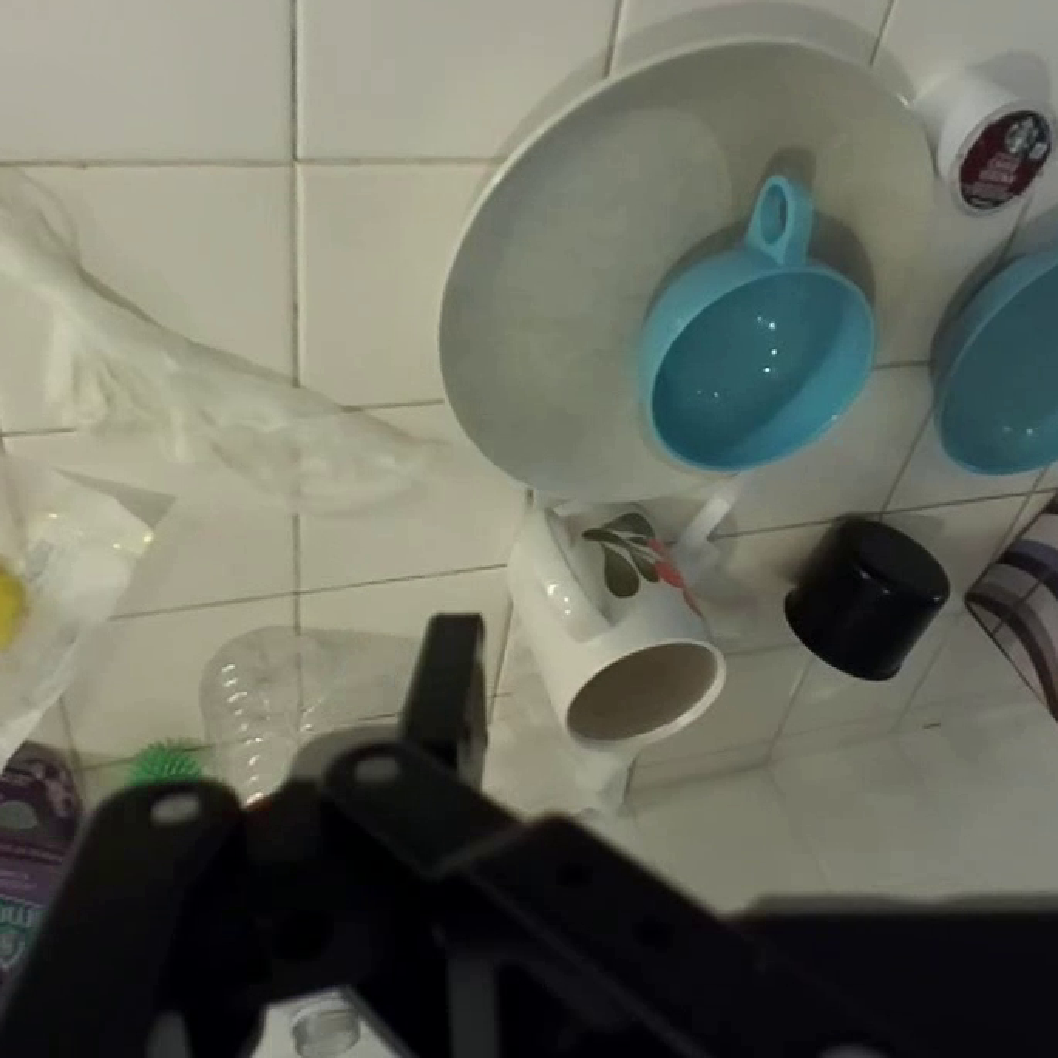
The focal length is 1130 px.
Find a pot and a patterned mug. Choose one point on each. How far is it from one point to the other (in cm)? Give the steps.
Pot: at (865, 596), depth ≈ 60.6 cm
Patterned mug: at (630, 627), depth ≈ 50.1 cm
Gap in the image plane ≈ 13.1 cm
Depth gap = 60.6 − 50.1 = 10.5 cm
Distance = √(gap in the image plane² + depth gap²) = √(13.1² + 10.5²) = 16.8 cm
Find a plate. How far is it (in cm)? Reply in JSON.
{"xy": [555, 300], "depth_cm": 47.3}
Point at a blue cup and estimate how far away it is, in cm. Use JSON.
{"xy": [763, 346], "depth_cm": 49.8}
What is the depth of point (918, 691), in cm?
83.5
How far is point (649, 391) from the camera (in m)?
0.470
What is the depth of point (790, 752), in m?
0.839
